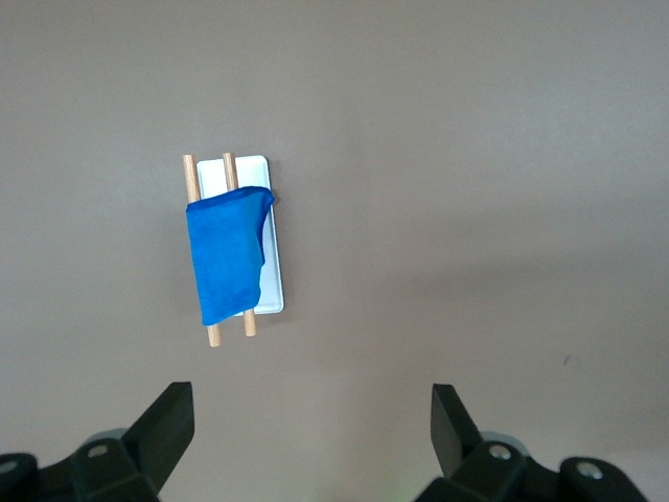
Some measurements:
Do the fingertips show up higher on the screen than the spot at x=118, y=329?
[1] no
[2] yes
1
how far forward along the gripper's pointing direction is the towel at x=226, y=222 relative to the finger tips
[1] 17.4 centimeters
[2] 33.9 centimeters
2
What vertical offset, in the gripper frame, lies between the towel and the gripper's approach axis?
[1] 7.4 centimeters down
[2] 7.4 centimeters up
2
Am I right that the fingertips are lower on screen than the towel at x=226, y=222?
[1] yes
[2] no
1
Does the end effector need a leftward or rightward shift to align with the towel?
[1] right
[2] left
2
